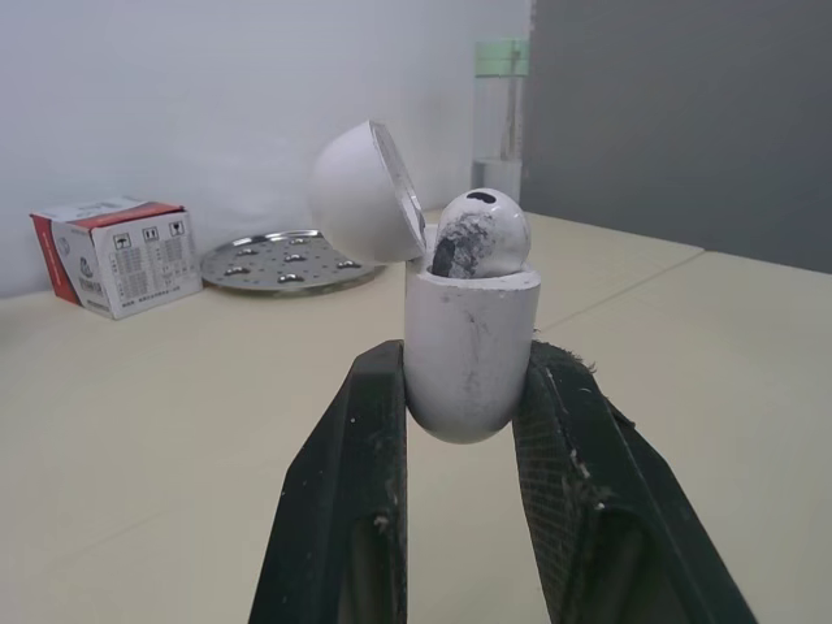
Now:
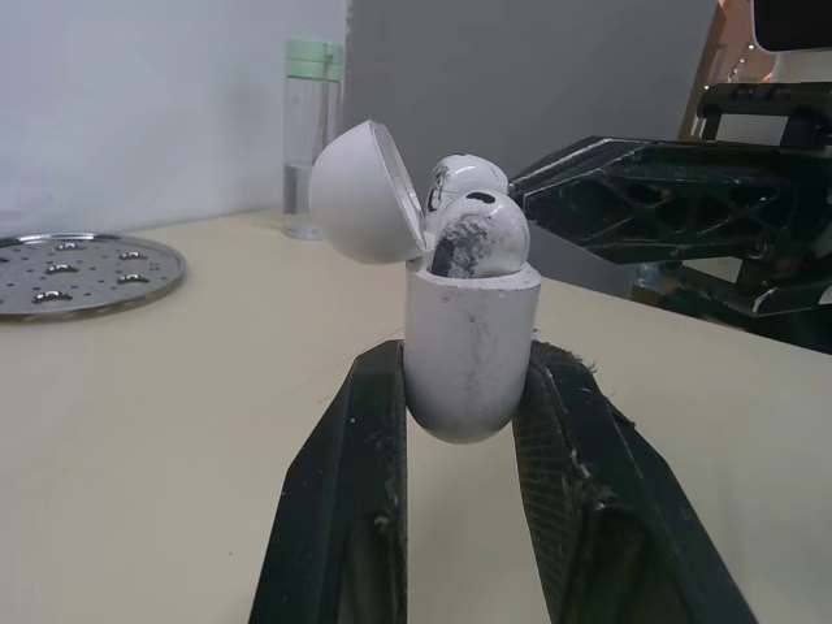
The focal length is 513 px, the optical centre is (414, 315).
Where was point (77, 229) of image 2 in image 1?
[304, 227]
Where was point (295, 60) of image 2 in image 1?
[484, 60]
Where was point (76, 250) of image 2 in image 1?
[303, 244]
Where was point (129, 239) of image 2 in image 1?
hidden
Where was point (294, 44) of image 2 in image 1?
[484, 45]
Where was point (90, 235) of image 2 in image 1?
[314, 232]
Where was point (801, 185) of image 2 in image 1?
out of view
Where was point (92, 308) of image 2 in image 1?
[320, 287]
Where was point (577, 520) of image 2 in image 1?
on the gripper
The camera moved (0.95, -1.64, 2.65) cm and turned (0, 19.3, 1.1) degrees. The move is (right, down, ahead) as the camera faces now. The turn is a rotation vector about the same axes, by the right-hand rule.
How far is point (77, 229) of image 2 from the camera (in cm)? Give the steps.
Match in image 1: (304, 227)
Lens distortion: small
Corrected for the turn = (304, 227) rotated by (0, -19.3, -1.1) degrees = (99, 218)
Shift in x = 99 - 77 = 22 px
Pixels from centre = 99 - 414 = -315 px
Depth = (focal length * move right - pixels from centre * move ahead) / shift = (513 * 0.95 - (-315) * 2.65) / 22 = (487.35 - (-834.75)) / 22 = 1322.1 / 22 = 60.1 cm
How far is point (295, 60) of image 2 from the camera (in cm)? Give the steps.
Match in image 1: (484, 60)
Lens distortion: small
Corrected for the turn = (484, 60) rotated by (0, -19.3, -1.1) degrees = (304, 57)
Shift in x = 304 - 295 = 9 px, too small to triangulate
Depth by eye: about 64.6 cm
